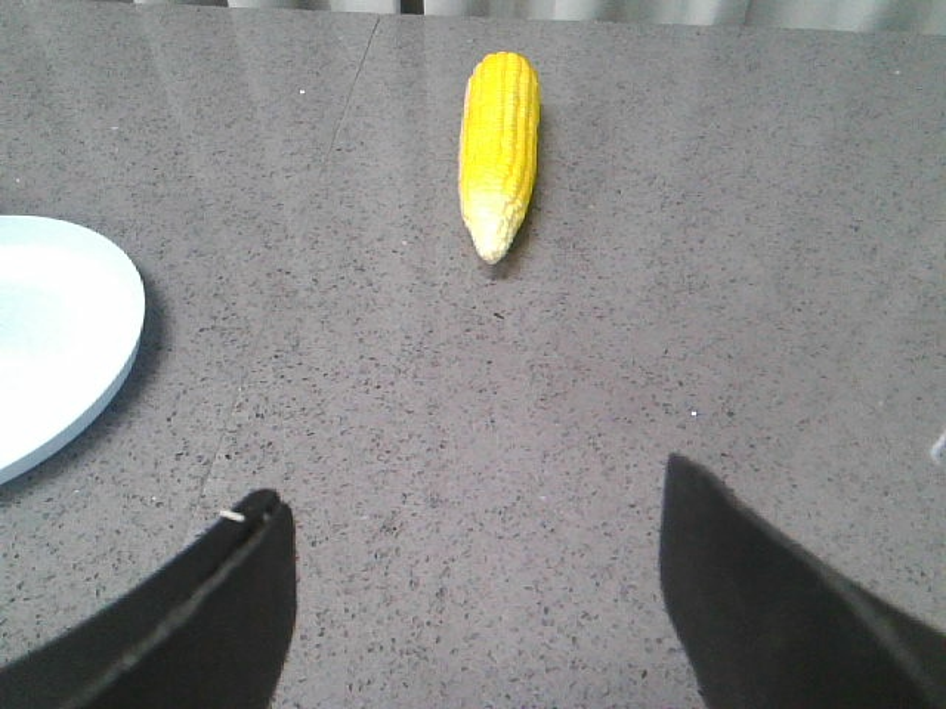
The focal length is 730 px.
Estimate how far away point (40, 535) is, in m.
0.305
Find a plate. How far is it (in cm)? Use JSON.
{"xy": [70, 287], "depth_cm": 39.8}
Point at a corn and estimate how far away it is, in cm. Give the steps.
Position in the image: (500, 107)
Opposite edges: (460, 155), (535, 160)
Span in pixels = sqrt((535 - 460)^2 + (160 - 155)^2) = 75 px
Physical span ≈ 4.5 cm
Depth = focal length * physical span / span in pixels = 730 * 4.5 / 75 = 43.8 cm
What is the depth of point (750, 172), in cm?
48.2
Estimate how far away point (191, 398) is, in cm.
35.4
